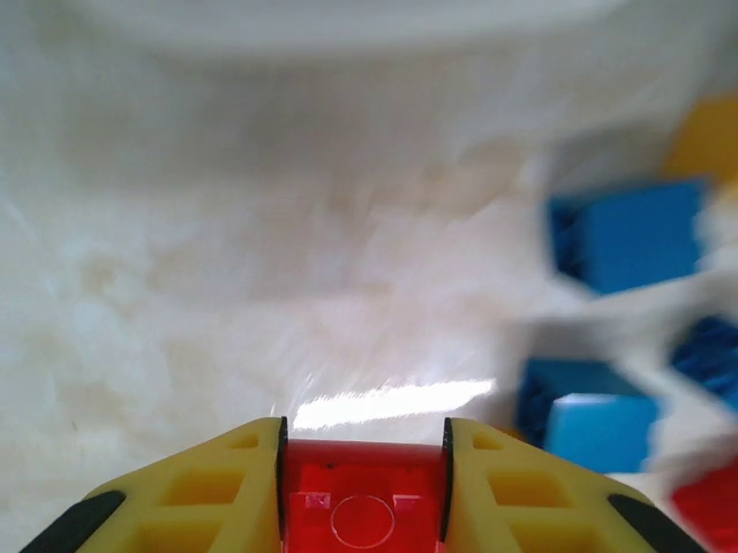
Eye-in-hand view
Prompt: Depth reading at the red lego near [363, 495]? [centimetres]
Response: 7.8 centimeters.

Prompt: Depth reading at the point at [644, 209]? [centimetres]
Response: 14.1 centimeters.

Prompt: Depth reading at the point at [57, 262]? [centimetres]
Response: 17.0 centimeters.

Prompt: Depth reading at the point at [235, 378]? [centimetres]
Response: 18.4 centimeters.

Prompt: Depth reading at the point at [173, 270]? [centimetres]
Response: 17.3 centimeters.

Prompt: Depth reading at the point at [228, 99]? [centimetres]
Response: 15.8 centimeters.

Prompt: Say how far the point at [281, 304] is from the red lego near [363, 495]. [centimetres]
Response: 10.8 centimeters.

